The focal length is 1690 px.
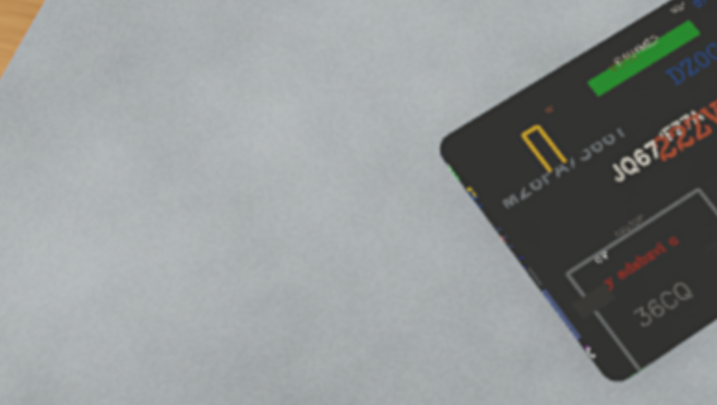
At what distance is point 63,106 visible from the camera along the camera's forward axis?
30.4 centimetres

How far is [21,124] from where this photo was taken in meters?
0.302

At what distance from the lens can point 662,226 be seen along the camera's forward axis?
0.947 feet

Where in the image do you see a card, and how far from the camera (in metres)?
(712, 147), 0.294 metres

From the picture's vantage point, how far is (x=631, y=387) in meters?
0.278

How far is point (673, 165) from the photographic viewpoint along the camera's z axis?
29.3 cm

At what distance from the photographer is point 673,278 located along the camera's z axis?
0.285m

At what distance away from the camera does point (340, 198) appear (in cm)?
29.4
